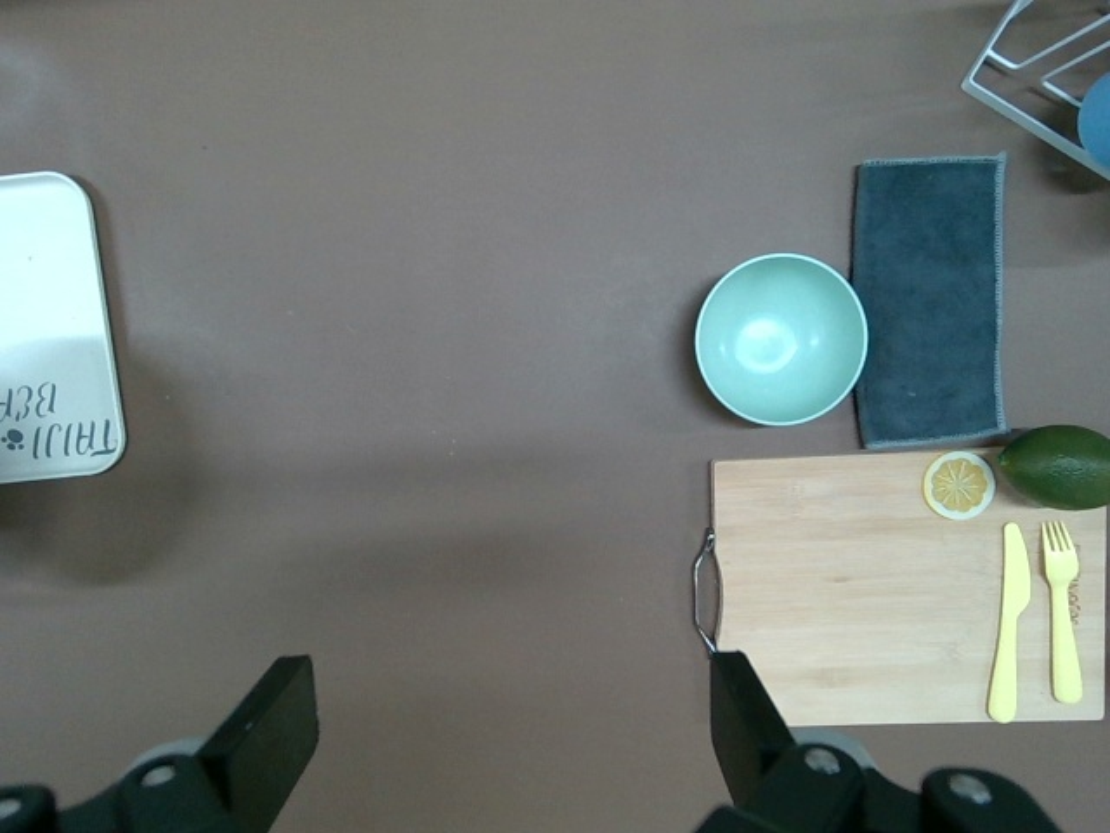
After spinning the image a half circle, would the cutting board near (861, 599) lie right or left of centre? -> left
Of the two upright gridlines in a rule-of-thirds overlay, which one, right or left, is closer to the cutting board near (861, 599)? -> right
